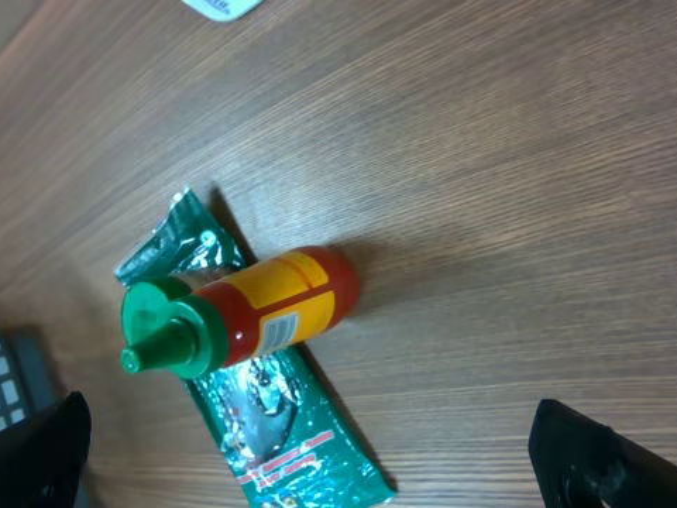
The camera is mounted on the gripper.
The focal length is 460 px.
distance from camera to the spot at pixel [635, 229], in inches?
The depth is 10.2 in.
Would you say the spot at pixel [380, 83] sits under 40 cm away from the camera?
yep
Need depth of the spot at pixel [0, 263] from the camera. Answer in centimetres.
I'd say 58.7 cm.
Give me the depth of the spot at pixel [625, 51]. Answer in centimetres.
Its depth is about 25.0 cm.
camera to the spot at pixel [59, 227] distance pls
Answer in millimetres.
About 512 mm.
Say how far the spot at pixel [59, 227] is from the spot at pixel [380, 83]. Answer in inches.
That's roughly 16.3 in.
